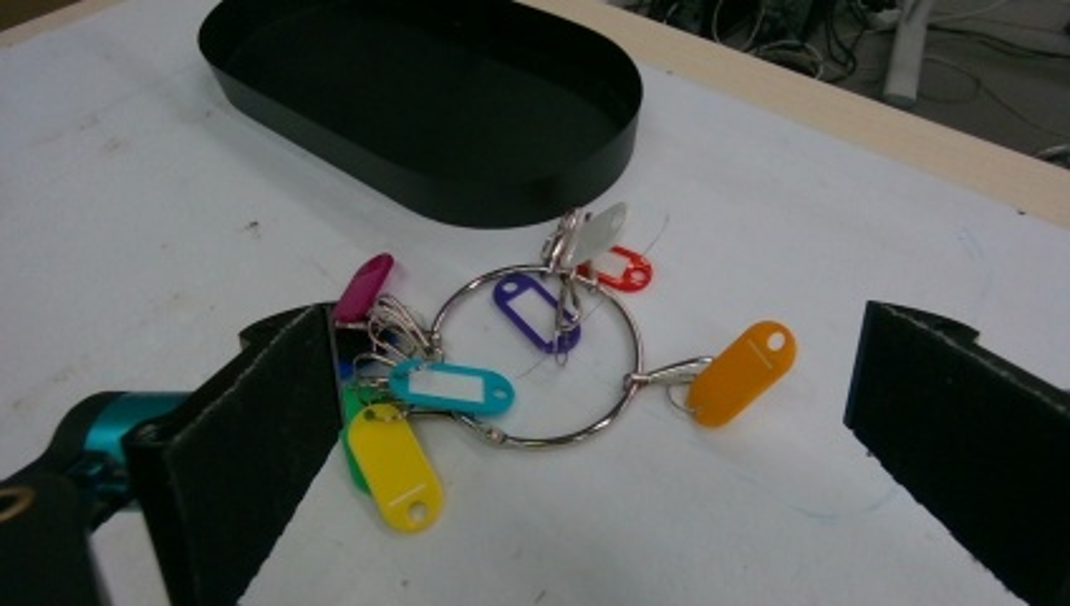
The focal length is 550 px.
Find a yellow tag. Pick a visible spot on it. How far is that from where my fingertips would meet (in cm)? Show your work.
Where the fingertips would meet: at (577, 334), depth ≈ 11.2 cm
Yellow tag: at (394, 470), depth ≈ 19.3 cm
Forward = object depth - fingertip depth = 19.3 - 11.2 = 8.1 cm
Right of the fingertips ≈ -5.8 cm
Down from the fingertips ≈ 5.3 cm
Total distance = √(forward² + right² + down²) = √(8.1² + (-5.8)² + 5.3²) = 11.3 cm
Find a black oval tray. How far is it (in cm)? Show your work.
Position in the image: (432, 104)
Opposite edges: (246, 114), (637, 114)
Apparent size = 637 - 246 = 391 px
Real size ≈ 23.0 cm
Distance = focal length · real size / apparent size = 550 · 23.0 / 391 = 32.4 cm
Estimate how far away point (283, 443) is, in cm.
7.4
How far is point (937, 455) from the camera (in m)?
0.075
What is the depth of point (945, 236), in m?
0.262
